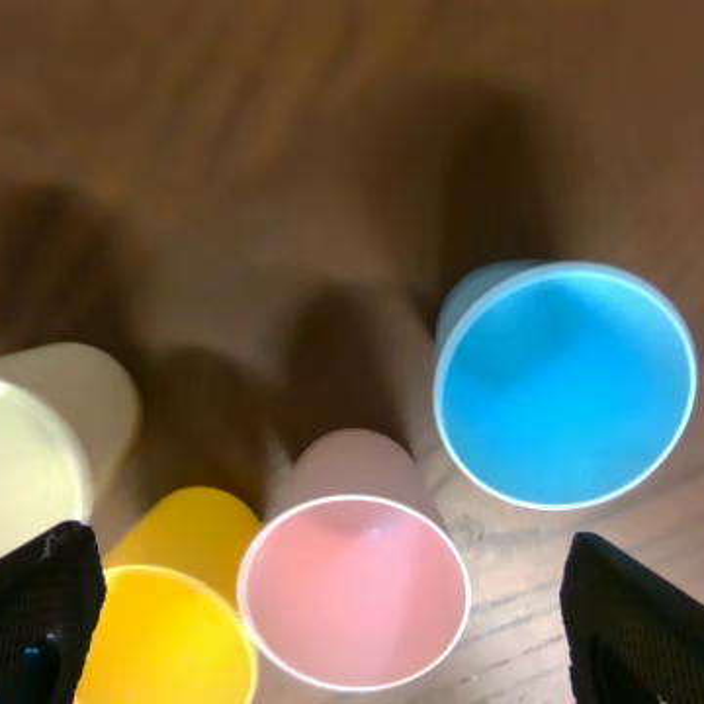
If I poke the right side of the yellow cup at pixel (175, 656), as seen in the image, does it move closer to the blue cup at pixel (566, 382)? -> no
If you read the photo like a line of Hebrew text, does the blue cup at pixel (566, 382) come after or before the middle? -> before
